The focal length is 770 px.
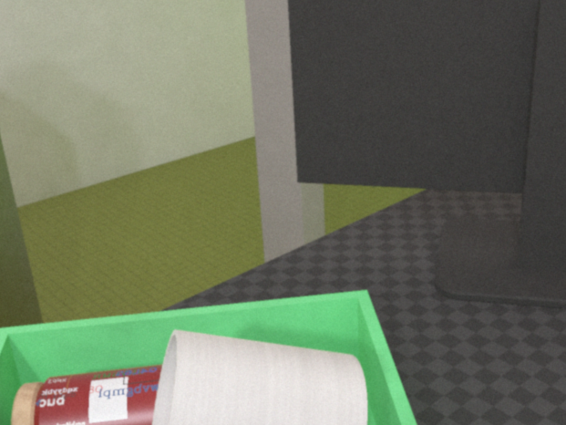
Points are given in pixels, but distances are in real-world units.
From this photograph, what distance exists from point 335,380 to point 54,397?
0.707ft

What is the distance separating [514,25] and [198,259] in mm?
2136

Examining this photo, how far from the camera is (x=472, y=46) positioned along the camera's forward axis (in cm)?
72.3

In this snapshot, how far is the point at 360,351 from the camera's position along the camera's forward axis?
2.120ft

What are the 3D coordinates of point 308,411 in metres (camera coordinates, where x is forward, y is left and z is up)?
(0.430, -0.014, -0.111)

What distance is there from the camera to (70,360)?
2.078 feet

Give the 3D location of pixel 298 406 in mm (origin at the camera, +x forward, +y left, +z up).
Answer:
(430, -9, -108)

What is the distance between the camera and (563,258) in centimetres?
76.7

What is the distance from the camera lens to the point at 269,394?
0.428m

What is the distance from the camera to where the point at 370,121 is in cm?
78.1

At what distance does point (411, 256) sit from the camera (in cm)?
84.1

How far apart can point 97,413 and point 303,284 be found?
31.2cm

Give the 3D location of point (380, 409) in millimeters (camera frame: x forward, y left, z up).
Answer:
(571, -73, -147)

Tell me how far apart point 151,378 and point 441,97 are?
1.297 feet

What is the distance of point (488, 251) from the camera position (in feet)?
2.695

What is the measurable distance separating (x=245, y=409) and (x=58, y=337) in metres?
0.257

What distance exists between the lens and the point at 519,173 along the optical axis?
0.767 meters
